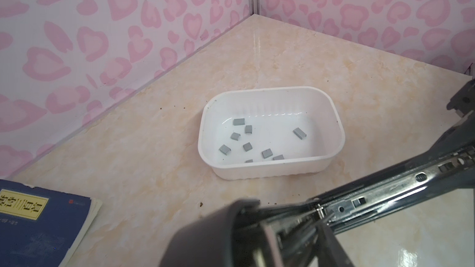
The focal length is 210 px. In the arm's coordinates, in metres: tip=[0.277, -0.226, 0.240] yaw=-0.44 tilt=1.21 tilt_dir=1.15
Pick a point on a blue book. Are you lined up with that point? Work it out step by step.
Blue book: pixel (34, 221)
Going straight down, the gripper lands at: (265, 238)
Offset right in the picture ≈ -0.363 m
Offset up in the picture ≈ 0.083 m
Picture right, in the arm's axes = (cos(yaw), sin(yaw)) = (cos(-0.44), sin(-0.44)) = (0.905, -0.426)
Picture up, in the arm's axes = (-sin(yaw), cos(yaw)) = (0.426, 0.905)
Move = offset right × picture right + offset up × picture up = -0.363 × (0.905, -0.426) + 0.083 × (0.426, 0.905) = (-0.293, 0.230) m
Goal = tip + move = (0.277, -0.226) + (-0.293, 0.230) = (-0.016, 0.004) m
Length of the move = √((-0.293)² + 0.230²) = 0.372 m
Lined up (within 0.02 m)? 0.372 ≥ 0.02, so no
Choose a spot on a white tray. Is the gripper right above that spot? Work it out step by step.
White tray: pixel (278, 109)
Going straight down, the gripper lands at: (265, 238)
Offset right in the picture ≈ 0.019 m
Offset up in the picture ≈ 0.293 m
Picture right, in the arm's axes = (cos(yaw), sin(yaw)) = (cos(-0.44), sin(-0.44)) = (0.905, -0.426)
Picture up, in the arm's axes = (-sin(yaw), cos(yaw)) = (0.426, 0.905)
Move = offset right × picture right + offset up × picture up = 0.019 × (0.905, -0.426) + 0.293 × (0.426, 0.905) = (0.142, 0.257) m
Goal = tip + move = (0.277, -0.226) + (0.142, 0.257) = (0.419, 0.031) m
Length of the move = √(0.142² + 0.257²) = 0.294 m
Lined up (within 0.02 m)? 0.294 ≥ 0.02, so no
